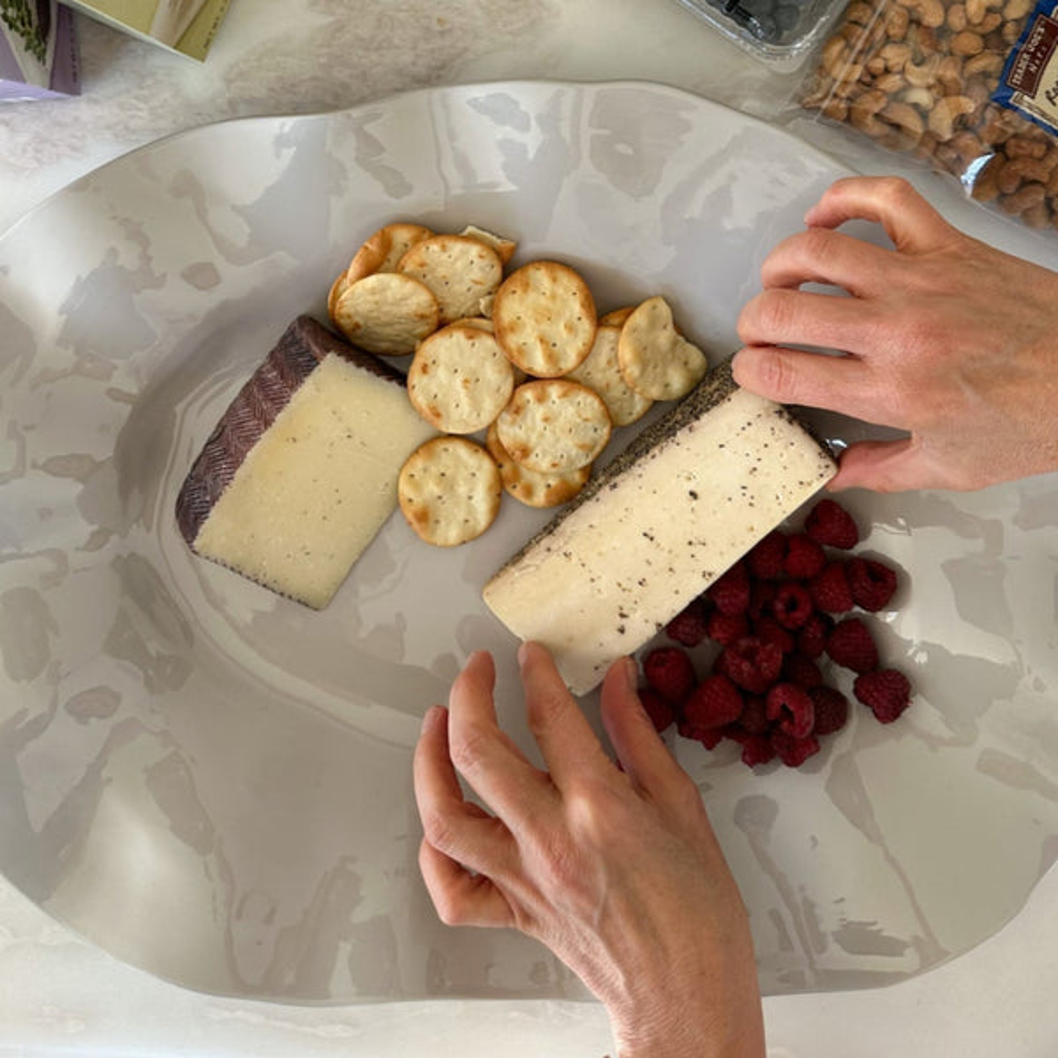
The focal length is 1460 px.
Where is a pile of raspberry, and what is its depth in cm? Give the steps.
Location: (778, 646)
Edge pixels: (686, 737), (877, 561)
Size in pixels = √((877 − 686)² + (737 − 561)²) = 260 px
Physical size ≈ 9.9 cm
Distance = focal length × physical size ÷ size in pixels = 1460 × 9.9 ÷ 260 = 55.6 cm
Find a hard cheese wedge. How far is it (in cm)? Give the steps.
Location: (656, 528)
Edge pixels: (519, 637), (790, 415)
Size in pixels = √((790 − 519)² + (637 − 415)²) = 350 px
Physical size ≈ 13.1 cm
Distance = focal length × physical size ÷ size in pixels = 1460 × 13.1 ÷ 350 = 54.6 cm
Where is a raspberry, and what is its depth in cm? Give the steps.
Location: (752, 663)
Edge pixels: (718, 658), (782, 667)
Size in pixels = √((782 − 718)² + (667 − 658)²) = 65 px
Physical size ≈ 2.4 cm
Distance = focal length × physical size ÷ size in pixels = 1460 × 2.4 ÷ 65 = 53.9 cm
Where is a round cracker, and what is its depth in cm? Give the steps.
Location: (545, 318)
Edge pixels: (535, 261), (554, 376)
Size in pixels = √((554 − 535)² + (376 − 261)²) = 117 px
Physical size ≈ 4.3 cm
Distance = focal length × physical size ÷ size in pixels = 1460 × 4.3 ÷ 117 = 53.7 cm
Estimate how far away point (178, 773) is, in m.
0.56
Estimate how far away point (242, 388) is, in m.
0.56
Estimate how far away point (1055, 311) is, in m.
0.49
